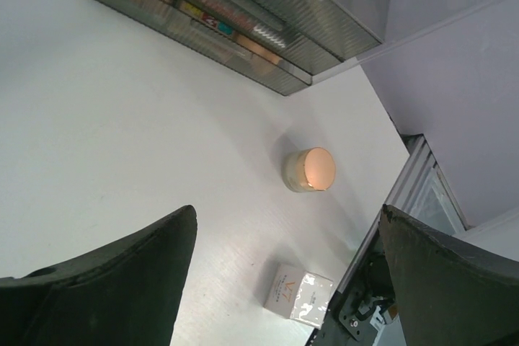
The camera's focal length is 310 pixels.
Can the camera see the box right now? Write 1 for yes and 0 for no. 1
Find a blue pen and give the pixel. Not in the image.
